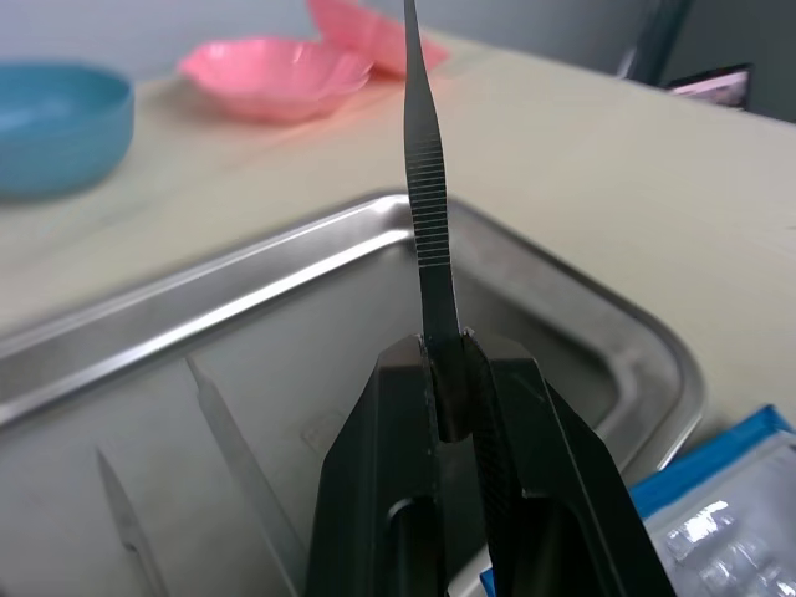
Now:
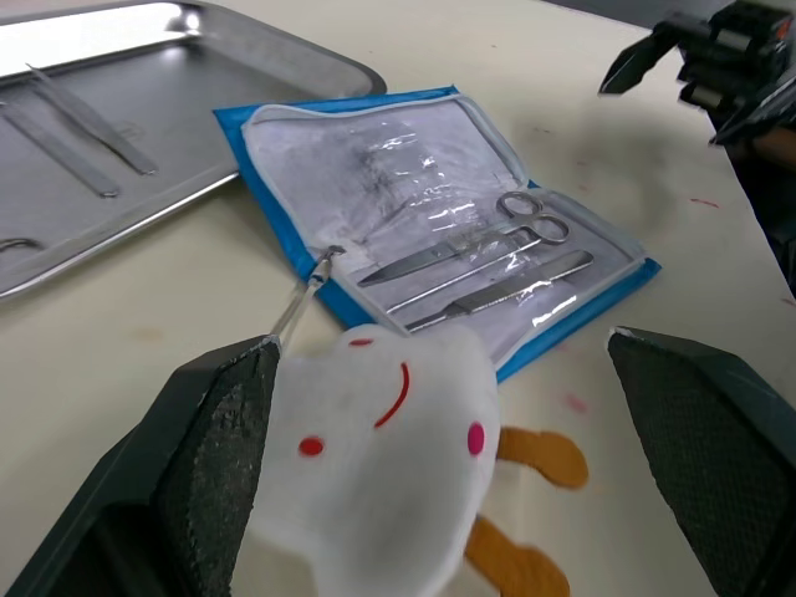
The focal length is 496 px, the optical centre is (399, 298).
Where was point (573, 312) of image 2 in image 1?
out of view
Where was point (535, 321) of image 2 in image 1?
out of view
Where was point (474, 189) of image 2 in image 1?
out of view
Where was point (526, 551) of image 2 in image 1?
out of view
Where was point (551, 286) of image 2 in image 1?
out of view
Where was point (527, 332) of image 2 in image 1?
out of view
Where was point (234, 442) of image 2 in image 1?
on the gripper
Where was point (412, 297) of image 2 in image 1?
out of view
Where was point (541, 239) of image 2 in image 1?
out of view
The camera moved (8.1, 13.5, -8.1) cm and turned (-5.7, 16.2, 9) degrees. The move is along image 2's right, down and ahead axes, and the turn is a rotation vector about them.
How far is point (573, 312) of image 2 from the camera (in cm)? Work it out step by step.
Match in image 1: out of view, so can't triangulate
Depth by eye: about 21.2 cm
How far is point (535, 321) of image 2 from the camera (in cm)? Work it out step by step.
Match in image 1: out of view, so can't triangulate
Depth by eye: about 20.0 cm
